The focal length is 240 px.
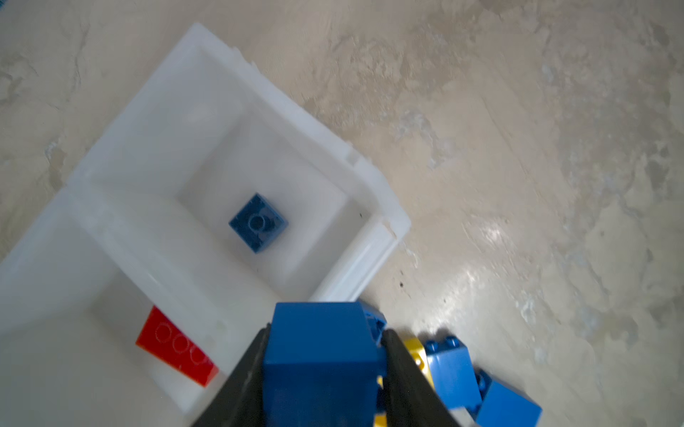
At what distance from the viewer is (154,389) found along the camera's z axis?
183mm

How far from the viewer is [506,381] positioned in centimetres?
18.5

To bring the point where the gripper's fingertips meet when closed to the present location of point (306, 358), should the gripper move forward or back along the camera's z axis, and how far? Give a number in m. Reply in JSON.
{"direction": "back", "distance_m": 0.018}

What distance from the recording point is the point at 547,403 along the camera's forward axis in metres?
0.18

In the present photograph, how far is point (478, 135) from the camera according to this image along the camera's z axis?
20.1 cm

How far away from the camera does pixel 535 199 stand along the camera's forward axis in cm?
19.4

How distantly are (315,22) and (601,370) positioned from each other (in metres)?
0.35

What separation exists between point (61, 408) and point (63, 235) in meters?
0.10

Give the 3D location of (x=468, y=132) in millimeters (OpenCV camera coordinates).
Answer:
(114, -60, 201)

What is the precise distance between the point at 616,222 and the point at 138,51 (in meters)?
0.44

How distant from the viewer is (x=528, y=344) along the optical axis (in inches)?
7.33

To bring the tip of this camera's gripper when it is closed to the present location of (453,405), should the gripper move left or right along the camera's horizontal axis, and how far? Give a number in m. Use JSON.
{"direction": "right", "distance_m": 0.088}

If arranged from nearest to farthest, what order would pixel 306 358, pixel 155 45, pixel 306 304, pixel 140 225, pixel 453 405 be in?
1. pixel 306 358
2. pixel 306 304
3. pixel 140 225
4. pixel 453 405
5. pixel 155 45

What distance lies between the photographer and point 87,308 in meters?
0.20

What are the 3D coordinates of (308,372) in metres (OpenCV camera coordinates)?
(-0.008, 0.049, 0.076)

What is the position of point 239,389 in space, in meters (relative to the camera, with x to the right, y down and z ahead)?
(-0.025, 0.046, 0.065)

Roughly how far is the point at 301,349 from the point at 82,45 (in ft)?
1.10

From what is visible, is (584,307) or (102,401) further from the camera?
(584,307)

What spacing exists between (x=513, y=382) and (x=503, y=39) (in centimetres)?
26.3

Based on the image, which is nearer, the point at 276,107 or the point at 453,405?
the point at 276,107

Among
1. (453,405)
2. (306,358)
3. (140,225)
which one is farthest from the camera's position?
(453,405)

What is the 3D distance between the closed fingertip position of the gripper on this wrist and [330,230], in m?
0.11

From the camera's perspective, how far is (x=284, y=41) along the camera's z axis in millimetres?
216

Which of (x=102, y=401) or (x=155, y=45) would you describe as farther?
(x=155, y=45)

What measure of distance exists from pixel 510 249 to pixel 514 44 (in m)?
0.16

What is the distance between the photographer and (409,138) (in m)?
0.20

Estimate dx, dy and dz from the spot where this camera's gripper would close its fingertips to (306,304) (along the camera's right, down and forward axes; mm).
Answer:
(-11, -12, 8)
